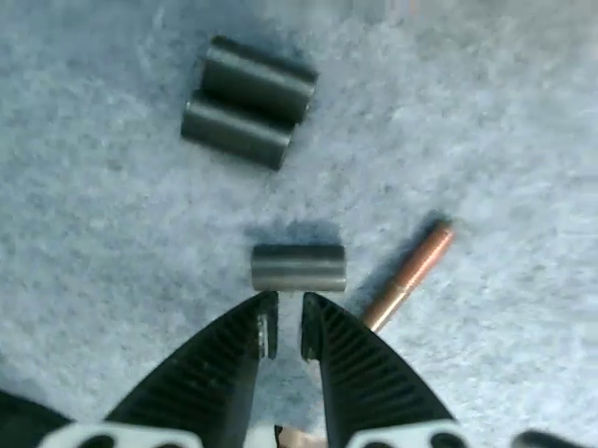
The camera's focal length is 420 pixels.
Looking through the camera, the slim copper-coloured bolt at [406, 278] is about 16.2 centimeters away.
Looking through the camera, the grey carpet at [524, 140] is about 14.8 centimeters away.
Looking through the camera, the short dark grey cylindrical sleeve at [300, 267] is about 15.7 centimeters away.
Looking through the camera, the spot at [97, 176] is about 15.7 centimeters away.
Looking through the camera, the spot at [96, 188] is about 15.9 centimeters away.
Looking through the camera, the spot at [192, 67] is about 14.2 centimeters away.
